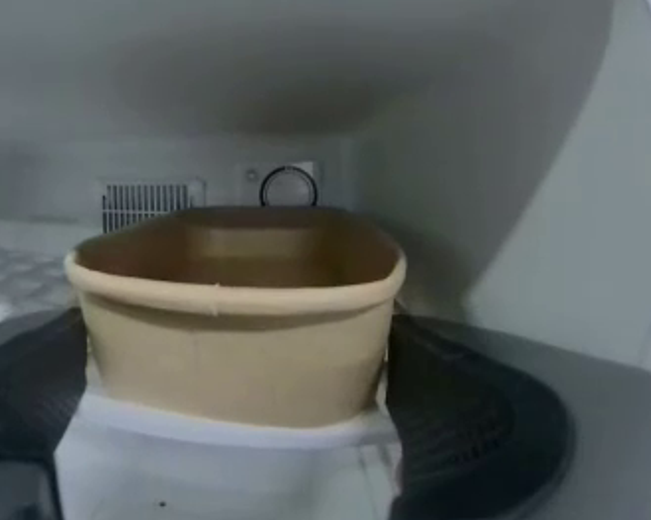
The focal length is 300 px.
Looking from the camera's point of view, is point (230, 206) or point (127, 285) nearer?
point (127, 285)

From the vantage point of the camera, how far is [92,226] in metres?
0.212

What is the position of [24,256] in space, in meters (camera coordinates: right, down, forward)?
(-0.267, 0.015, 0.188)

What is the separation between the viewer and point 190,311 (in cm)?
6.1

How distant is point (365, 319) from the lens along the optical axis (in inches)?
2.83

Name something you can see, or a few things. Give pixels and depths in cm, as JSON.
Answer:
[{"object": "tan paper container", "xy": [236, 315], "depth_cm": 6.2}]

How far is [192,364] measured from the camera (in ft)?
0.219

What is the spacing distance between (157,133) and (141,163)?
36 millimetres

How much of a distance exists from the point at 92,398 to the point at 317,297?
7.2 cm

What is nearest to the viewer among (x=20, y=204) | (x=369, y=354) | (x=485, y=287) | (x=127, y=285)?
(x=127, y=285)

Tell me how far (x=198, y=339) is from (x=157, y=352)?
1.2cm

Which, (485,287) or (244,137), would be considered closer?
(485,287)

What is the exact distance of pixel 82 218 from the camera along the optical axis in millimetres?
208

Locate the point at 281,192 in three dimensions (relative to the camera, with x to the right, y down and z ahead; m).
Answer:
(-0.032, -0.051, 0.226)

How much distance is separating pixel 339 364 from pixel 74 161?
0.893 ft

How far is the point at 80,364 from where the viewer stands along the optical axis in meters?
0.066

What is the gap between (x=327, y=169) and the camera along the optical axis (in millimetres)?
227

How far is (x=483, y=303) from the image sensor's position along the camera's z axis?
0.329ft
